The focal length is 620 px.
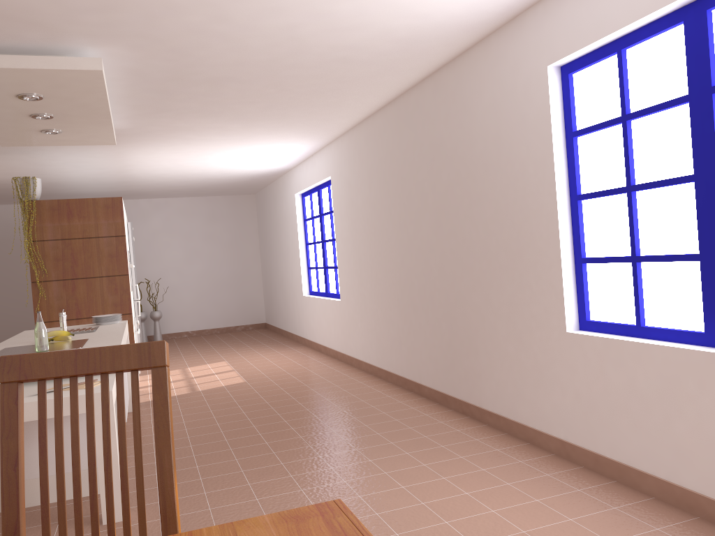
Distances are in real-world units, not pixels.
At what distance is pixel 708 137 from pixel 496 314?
1770 mm

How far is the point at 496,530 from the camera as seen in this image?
2.63 m

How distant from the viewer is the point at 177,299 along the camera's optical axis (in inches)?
434

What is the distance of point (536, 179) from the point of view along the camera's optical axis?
11.4 ft

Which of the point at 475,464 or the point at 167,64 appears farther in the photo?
the point at 167,64

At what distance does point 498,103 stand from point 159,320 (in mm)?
8595

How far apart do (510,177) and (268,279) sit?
25.3 feet

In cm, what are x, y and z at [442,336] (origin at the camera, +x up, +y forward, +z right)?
(-53, 474, 65)

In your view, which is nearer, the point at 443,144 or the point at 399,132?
the point at 443,144

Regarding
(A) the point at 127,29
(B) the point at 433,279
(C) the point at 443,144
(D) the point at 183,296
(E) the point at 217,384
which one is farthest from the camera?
(D) the point at 183,296

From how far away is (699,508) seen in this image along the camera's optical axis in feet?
8.52

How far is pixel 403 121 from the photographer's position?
5084mm

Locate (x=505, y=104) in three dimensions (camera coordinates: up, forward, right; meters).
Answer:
(0.98, 3.70, 0.89)

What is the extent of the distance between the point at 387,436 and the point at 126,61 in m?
2.88

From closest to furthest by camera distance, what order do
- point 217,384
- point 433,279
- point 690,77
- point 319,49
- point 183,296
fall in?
point 690,77 < point 319,49 < point 433,279 < point 217,384 < point 183,296

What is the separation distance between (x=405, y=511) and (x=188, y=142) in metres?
4.60

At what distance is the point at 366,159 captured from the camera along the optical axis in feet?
19.6

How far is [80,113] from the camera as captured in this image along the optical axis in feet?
14.2

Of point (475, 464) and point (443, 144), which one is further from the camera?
point (443, 144)

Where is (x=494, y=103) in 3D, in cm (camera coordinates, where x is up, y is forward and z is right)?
(101, 381, 84)

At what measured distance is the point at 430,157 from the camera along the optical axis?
15.4ft

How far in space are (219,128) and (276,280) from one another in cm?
477

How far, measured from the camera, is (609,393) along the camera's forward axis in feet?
10.1
